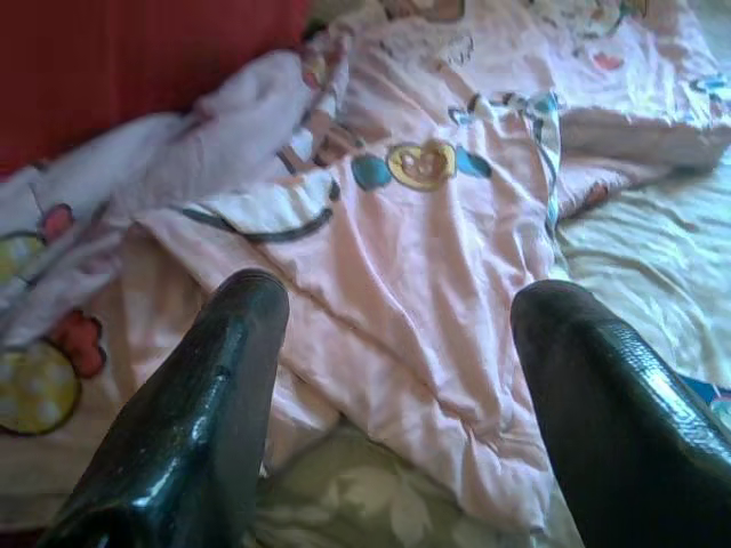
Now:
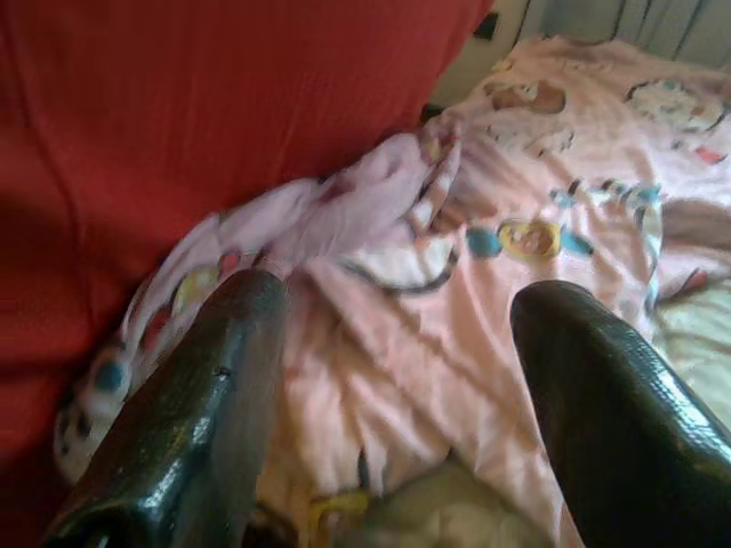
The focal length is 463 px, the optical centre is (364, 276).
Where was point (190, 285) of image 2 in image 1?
[2, 257]
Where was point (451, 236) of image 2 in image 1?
[334, 168]
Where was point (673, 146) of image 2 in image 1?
[573, 53]
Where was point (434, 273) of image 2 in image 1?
[312, 212]
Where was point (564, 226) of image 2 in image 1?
[460, 147]
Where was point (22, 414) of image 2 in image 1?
out of view
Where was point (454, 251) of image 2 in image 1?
[334, 185]
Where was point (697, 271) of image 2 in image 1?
[596, 184]
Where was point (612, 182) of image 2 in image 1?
[513, 94]
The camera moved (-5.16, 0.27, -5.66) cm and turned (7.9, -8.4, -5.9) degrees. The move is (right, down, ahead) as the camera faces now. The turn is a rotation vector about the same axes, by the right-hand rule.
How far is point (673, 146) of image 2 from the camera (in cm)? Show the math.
In image 1: (573, 53)
Lens distortion: too large to triangulate
Depth ≈ 82.0 cm
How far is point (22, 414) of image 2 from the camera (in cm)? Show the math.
In image 1: out of view, so can't triangulate
Depth ≈ 34.9 cm
